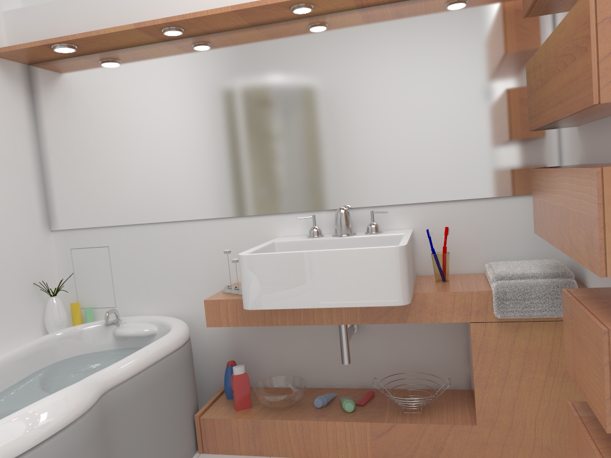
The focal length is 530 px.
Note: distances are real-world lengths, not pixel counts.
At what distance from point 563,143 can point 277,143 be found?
1237 millimetres

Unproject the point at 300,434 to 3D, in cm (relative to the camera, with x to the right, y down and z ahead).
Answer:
(-2, 88, 228)

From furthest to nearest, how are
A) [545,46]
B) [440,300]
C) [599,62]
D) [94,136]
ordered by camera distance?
[94,136]
[440,300]
[545,46]
[599,62]

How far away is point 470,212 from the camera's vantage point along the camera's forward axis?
92.5 inches

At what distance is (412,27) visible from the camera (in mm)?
2318

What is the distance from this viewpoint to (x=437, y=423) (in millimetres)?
2140

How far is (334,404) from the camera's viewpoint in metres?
2.40

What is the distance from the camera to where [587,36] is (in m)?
1.16

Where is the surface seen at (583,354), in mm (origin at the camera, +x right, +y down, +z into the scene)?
(724, 328, 1383)

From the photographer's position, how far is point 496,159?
229cm

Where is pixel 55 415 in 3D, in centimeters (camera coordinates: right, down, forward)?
(-67, 50, 143)

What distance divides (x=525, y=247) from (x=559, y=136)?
1.61 feet

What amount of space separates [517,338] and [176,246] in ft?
5.44

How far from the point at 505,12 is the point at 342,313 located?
1.43 m

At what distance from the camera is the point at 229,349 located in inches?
107

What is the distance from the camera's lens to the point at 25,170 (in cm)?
274

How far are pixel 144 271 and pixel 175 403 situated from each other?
79 cm

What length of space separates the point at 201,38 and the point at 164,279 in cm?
122

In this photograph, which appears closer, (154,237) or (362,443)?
(362,443)

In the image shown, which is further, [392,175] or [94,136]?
[94,136]

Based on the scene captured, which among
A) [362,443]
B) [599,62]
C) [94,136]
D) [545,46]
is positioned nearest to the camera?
[599,62]

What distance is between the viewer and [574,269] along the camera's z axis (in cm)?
212

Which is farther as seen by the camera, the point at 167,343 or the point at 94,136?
the point at 94,136
